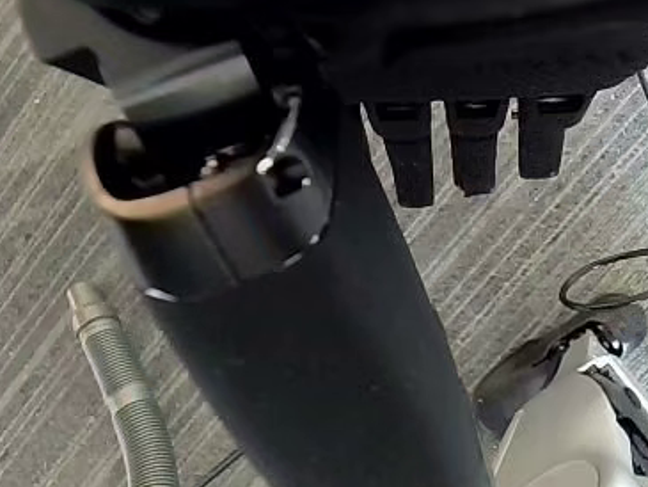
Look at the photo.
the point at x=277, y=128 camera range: 65 mm.
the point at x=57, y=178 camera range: 752 mm.
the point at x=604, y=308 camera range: 522 mm.
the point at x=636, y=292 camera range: 527 mm.
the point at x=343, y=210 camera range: 71 mm.
